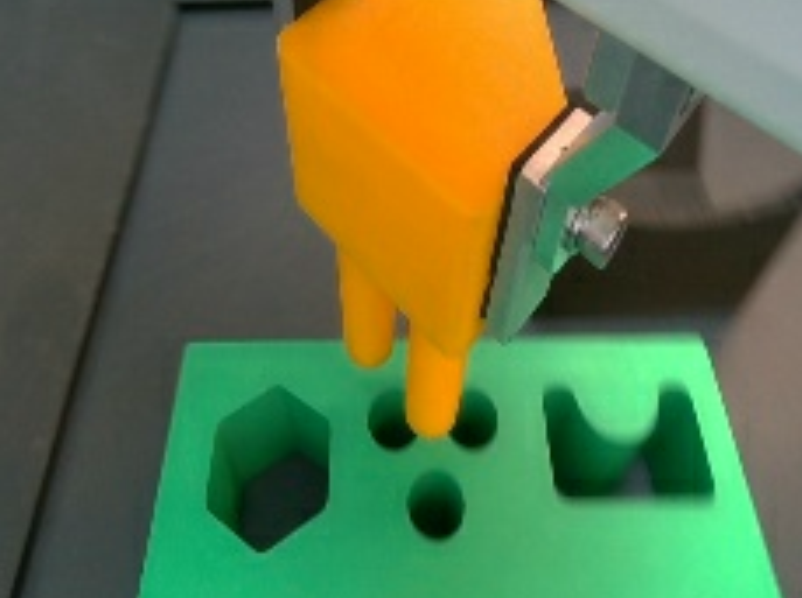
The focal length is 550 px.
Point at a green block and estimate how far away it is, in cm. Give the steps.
Location: (520, 550)
Endpoints: (148, 549), (765, 549)
Span in the image = 765 - 148 = 617 px
Physical span ≈ 23.1 cm
Distance from the camera = focal length * physical span / span in the image = 550 * 23.1 / 617 = 20.6 cm
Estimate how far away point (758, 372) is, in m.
0.29
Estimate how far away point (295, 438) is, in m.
0.27
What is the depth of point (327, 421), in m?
0.23
